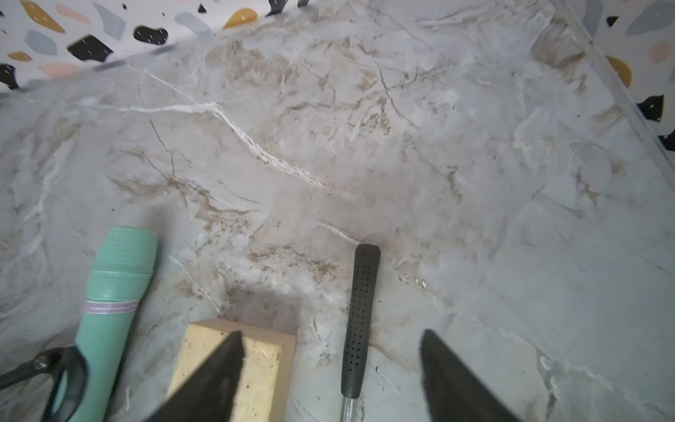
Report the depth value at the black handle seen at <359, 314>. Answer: That's 18.8 cm.
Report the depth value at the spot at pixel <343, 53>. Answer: That's 28.8 cm.
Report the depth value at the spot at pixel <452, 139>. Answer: That's 23.5 cm.
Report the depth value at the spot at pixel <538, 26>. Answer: That's 25.9 cm.
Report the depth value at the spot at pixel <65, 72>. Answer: That's 37.7 cm.
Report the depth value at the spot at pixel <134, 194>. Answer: That's 27.3 cm.
